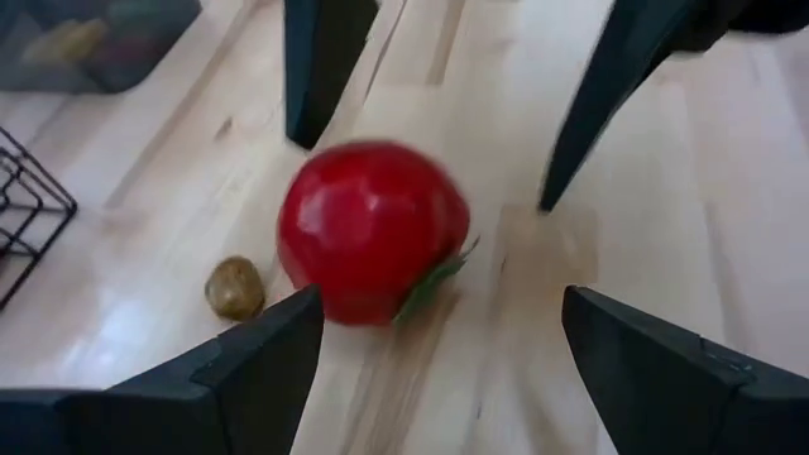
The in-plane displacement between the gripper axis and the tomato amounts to 2.0 centimeters to the left and 2.1 centimeters up.
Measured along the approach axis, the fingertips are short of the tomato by 1.7 centimeters.
